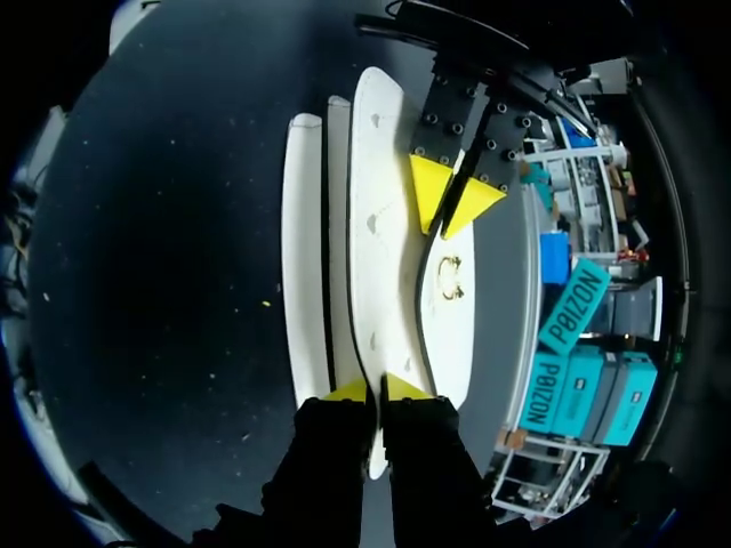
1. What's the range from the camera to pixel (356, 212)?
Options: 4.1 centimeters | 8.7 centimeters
8.7 centimeters
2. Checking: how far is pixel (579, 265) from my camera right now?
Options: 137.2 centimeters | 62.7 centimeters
62.7 centimeters
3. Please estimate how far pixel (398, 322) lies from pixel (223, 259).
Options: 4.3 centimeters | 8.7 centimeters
8.7 centimeters
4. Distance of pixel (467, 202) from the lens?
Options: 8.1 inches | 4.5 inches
4.5 inches
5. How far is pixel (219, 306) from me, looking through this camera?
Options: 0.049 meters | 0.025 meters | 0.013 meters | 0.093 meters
0.093 meters
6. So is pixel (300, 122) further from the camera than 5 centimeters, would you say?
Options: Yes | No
Yes
